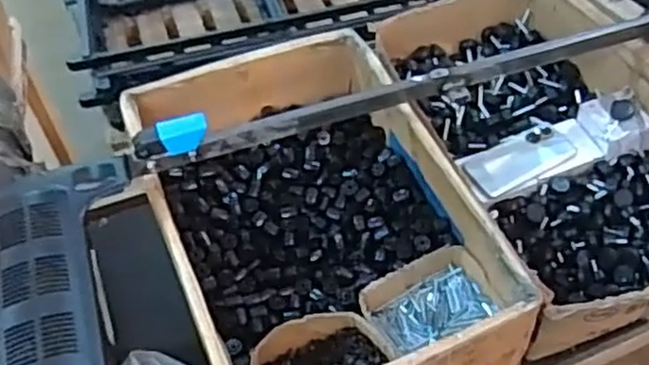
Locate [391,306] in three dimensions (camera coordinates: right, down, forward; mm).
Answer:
(88, 159, 941)

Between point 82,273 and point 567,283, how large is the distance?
0.586m

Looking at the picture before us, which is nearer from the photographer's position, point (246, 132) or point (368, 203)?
point (246, 132)

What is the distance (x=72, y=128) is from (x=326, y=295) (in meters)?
1.336

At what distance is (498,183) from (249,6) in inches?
60.54

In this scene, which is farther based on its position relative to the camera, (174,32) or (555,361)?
(174,32)

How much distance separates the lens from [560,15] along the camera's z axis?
1.171 meters

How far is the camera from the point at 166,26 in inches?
92.70

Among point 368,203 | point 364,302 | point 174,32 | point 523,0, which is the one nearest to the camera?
point 364,302

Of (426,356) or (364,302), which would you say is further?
(364,302)

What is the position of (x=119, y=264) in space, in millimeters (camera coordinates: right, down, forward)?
(-294, 119, 1106)

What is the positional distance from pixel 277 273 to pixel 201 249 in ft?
0.342

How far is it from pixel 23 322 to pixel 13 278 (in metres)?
0.050

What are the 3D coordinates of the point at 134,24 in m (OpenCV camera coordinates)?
(-0.590, -0.500, 2.385)

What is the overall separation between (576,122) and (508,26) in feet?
0.795

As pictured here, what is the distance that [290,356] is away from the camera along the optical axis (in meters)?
0.911

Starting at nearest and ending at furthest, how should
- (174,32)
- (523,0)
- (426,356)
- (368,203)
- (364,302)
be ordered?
(426,356)
(364,302)
(368,203)
(523,0)
(174,32)

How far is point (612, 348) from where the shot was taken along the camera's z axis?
0.931 meters

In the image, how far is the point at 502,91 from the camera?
3.826 ft

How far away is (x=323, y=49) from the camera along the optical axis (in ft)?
3.638

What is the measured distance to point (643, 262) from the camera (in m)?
0.937

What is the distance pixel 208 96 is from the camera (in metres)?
1.050

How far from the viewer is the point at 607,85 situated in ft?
3.593
